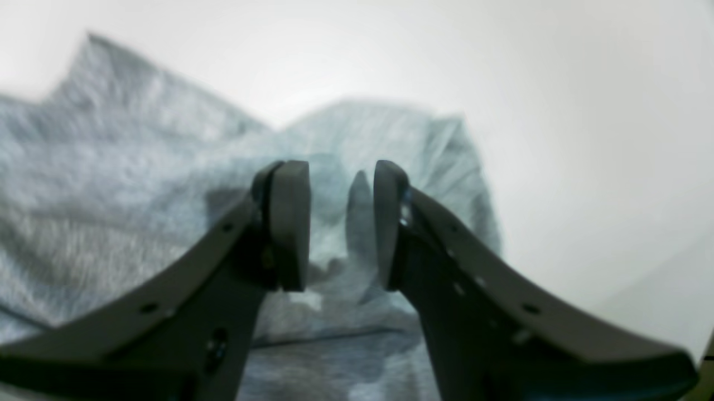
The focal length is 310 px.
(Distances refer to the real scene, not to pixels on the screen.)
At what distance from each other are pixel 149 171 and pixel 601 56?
0.252m

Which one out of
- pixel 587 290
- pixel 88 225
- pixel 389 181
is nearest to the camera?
pixel 389 181

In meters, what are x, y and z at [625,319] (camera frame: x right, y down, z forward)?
(0.181, 0.080, 0.204)

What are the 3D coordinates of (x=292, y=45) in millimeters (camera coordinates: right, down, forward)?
(-30, -72, 142)

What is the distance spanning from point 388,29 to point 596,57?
127mm

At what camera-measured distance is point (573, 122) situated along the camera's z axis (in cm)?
17.8

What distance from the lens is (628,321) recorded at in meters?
0.205

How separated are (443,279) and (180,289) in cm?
5.6

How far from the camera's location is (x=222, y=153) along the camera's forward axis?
5.64 inches

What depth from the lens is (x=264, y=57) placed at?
140mm

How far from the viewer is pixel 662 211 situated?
20.1 centimetres

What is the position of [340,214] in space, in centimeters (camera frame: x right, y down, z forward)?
(-0.8, 0.6, 14.2)

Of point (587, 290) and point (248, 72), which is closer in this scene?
point (248, 72)

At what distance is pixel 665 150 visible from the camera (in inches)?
7.71

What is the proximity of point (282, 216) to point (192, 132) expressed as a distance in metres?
0.086

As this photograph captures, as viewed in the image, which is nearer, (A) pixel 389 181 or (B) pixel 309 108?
(A) pixel 389 181

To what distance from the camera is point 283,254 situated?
0.088m

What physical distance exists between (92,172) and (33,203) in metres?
0.028

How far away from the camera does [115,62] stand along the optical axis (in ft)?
0.431

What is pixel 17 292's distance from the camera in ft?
0.407

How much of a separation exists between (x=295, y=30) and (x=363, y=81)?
0.126 ft

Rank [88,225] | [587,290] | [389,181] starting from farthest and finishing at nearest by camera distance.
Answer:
1. [587,290]
2. [88,225]
3. [389,181]
